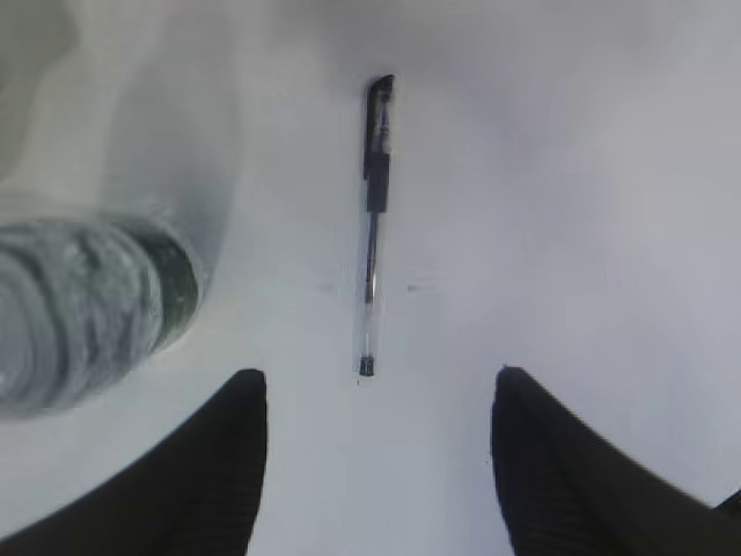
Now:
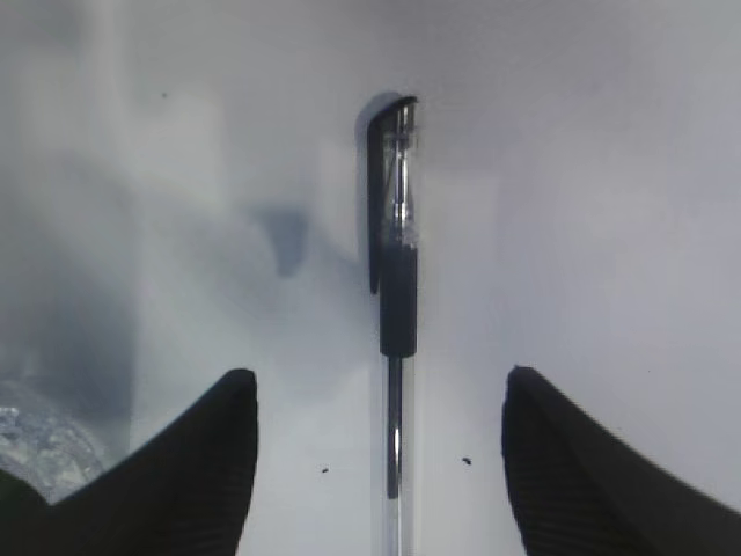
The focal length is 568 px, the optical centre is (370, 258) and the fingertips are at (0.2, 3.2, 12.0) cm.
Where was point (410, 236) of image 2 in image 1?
[387, 145]
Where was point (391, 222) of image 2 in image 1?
[378, 137]
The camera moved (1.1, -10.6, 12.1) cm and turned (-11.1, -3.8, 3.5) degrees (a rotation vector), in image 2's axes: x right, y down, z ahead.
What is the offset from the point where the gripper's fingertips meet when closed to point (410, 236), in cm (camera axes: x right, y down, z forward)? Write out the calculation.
In image 1: (387, 145)
Lens distortion: small
Without the rotation = (387, 145) rotated by (11.1, 3.8, -3.5) degrees = (416, 22)
Shift in y = 22 - 236 = -214 px
Pixels from centre = 22 - 258 = -236 px
Depth = (focal length * move down - pixels from centre * move ahead) / shift = (568 * (-10.6) - (-236) * 12.1) / (-214) = (-6020.8 - (-2855.6)) / (-214) = -3165.2 / (-214) = 14.8 cm
Right of the camera = (x - centre x) * depth / focal length = (410 - 370) * 14.8 / 568 = 1.0 cm
Down from the camera = (y - centre y) * depth / focal length = (236 - 258) * 14.8 / 568 = -0.6 cm
Offset = (right, down, depth) - fingertips = (1.0, -0.6, 14.8) - (0.2, 3.2, 12.0) = (0.8, -3.8, 2.8) cm
Between the fingers? no
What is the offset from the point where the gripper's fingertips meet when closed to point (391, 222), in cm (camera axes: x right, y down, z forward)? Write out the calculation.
In image 1: (378, 137)
Lens distortion: small
Without the rotation = (378, 137) rotated by (11.1, 3.8, -3.5) degrees = (406, 13)
Shift in y = 13 - 222 = -209 px
Pixels from centre = 13 - 258 = -245 px
Depth = (focal length * move down - pixels from centre * move ahead) / shift = (568 * (-10.6) - (-245) * 12.1) / (-209) = (-6020.8 - (-2964.5)) / (-209) = -3056.3 / (-209) = 14.6 cm
Right of the camera = (x - centre x) * depth / focal length = (391 - 370) * 14.6 / 568 = 0.5 cm
Down from the camera = (y - centre y) * depth / focal length = (222 - 258) * 14.6 / 568 = -0.9 cm
Offset = (right, down, depth) - fingertips = (0.5, -0.9, 14.6) - (0.2, 3.2, 12.0) = (0.3, -4.1, 2.6) cm
Between the fingers? no
